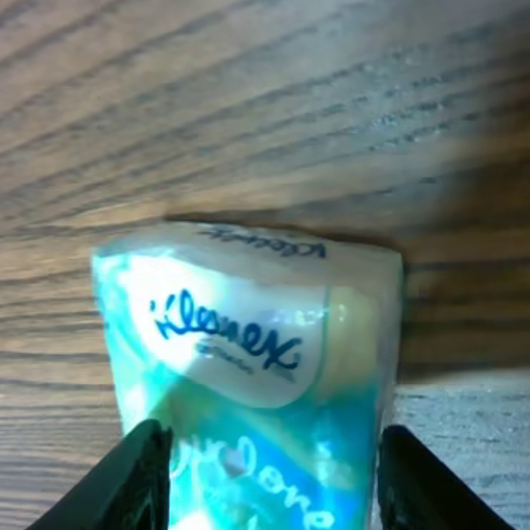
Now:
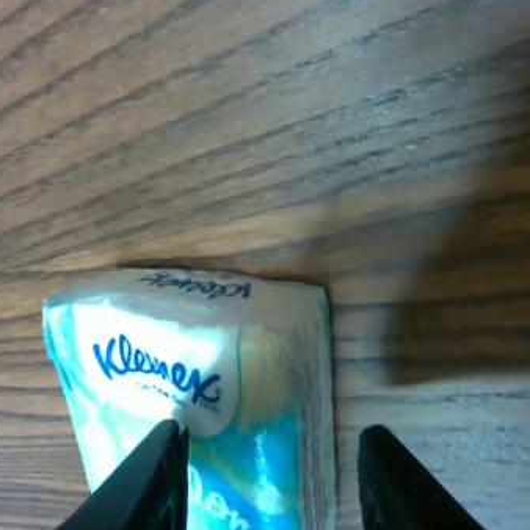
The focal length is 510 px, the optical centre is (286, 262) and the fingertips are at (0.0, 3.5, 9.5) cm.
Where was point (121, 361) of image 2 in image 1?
[181, 319]
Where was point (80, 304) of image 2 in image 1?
[138, 255]
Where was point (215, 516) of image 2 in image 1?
[268, 491]
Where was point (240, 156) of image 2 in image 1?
[304, 98]
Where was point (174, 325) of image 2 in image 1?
[249, 282]
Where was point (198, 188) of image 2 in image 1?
[252, 135]
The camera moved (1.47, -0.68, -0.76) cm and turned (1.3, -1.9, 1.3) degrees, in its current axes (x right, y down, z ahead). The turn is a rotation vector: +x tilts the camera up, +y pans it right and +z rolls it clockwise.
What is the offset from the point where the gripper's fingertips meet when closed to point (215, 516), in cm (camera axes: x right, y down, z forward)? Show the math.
Match in image 1: (268, 491)
Lens distortion: small
With the camera's turn undone = (268, 491) rotated by (-1.3, 1.9, -1.3) degrees = (290, 505)
Disparity in x = 290 − 215 = 75 px
Pixels from centre = 290 − 286 = 4 px
Depth = (focal length × move right − pixels from centre × move ahead) ÷ disparity = (510 × 1.47 − 4 × (-0.76)) ÷ 75 = (749.7 − (-3.04)) ÷ 75 = 752.74 ÷ 75 = 10.0 cm
Right of the camera = (x − centre x) × depth ÷ focal length = (215 − 286) × 10.0 ÷ 510 = -1.4 cm
Down from the camera = (y − centre y) × depth ÷ focal length = (516 − 262) × 10.0 ÷ 510 = 5.0 cm
Offset = (right, down, depth) − fingertips = (-1.4, 5.0, 10.0) − (0.0, 3.5, 9.5) = (-1.4, 1.5, 0.5) cm
Between the fingers? maybe
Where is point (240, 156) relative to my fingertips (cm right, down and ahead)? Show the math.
Match in image 1: (304, 98)
Lens distortion: small
With the camera's turn undone = (304, 98) rotated by (-1.3, 1.9, -1.3) degrees = (317, 110)
Disparity in x = 317 − 240 = 77 px
Pixels from centre = 317 − 286 = 31 px
Depth = (focal length × move right − pixels from centre × move ahead) ÷ disparity = (510 × 1.47 − 31 × (-0.76)) ÷ 77 = (749.7 − (-23.56)) ÷ 77 = 773.26 ÷ 77 = 10.0 cm
Right of the camera = (x − centre x) × depth ÷ focal length = (240 − 286) × 10.0 ÷ 510 = -0.9 cm
Down from the camera = (y − centre y) × depth ÷ focal length = (156 − 262) × 10.0 ÷ 510 = -2.1 cm
Offset = (right, down, depth) − fingertips = (-0.9, -2.1, 10.0) − (0.0, 3.5, 9.5) = (-0.9, -5.6, 0.5) cm
Between the fingers? no
